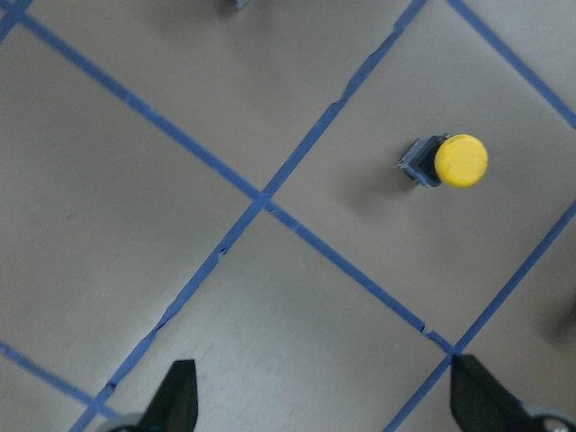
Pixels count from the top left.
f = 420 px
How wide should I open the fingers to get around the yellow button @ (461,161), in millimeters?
roughly 37 mm
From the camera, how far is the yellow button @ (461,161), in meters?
roughly 0.297 m
